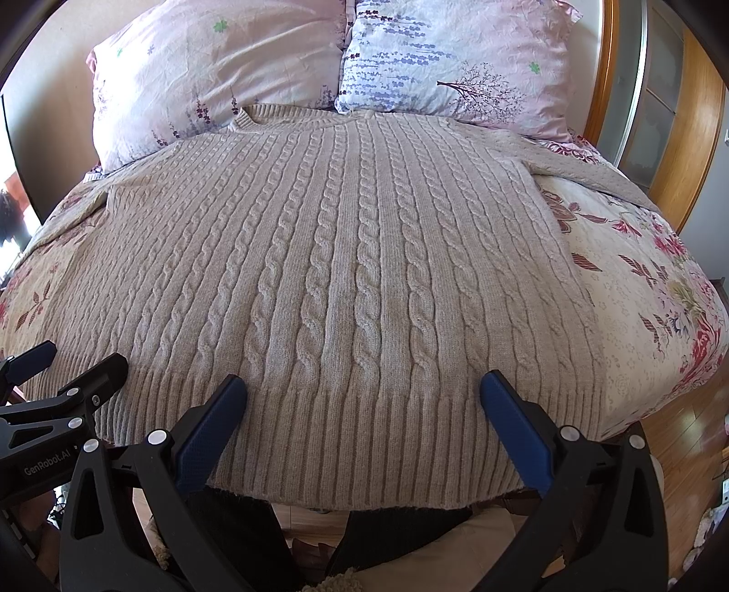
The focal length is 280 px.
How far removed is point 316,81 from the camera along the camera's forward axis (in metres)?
0.342

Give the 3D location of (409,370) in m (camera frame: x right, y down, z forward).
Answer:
(0.018, 0.030, 0.108)

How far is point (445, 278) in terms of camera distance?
13.8cm

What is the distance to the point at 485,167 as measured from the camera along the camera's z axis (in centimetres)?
22.8

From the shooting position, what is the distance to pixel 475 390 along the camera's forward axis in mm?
102

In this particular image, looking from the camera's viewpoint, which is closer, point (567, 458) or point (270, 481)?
point (567, 458)

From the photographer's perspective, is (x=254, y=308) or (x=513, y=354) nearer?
(x=513, y=354)

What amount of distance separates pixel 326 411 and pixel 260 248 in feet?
0.336

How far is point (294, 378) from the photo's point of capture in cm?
10.7

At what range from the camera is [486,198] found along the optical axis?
0.625 feet

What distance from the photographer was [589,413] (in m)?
0.088

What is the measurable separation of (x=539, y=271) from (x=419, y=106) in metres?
0.343

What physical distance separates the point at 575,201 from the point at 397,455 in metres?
0.286

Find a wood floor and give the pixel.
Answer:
[683,455]

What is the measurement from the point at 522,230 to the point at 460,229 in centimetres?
4.8

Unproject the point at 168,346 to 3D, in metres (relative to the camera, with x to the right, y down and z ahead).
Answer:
(-0.098, 0.025, 0.114)

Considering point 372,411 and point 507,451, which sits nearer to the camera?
point 507,451

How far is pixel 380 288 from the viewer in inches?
5.28
